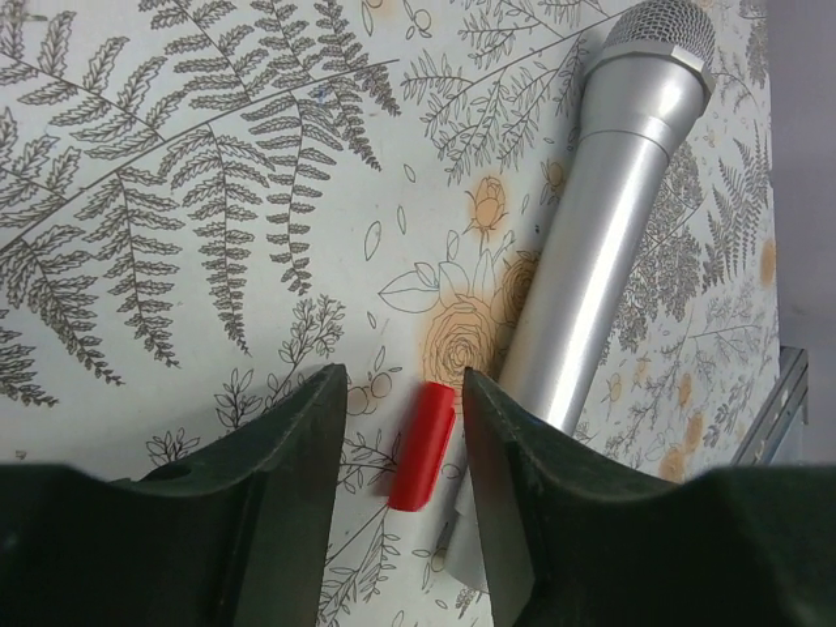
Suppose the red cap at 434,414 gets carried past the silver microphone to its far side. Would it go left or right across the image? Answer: right
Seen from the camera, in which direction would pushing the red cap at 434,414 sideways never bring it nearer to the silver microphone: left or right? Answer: left
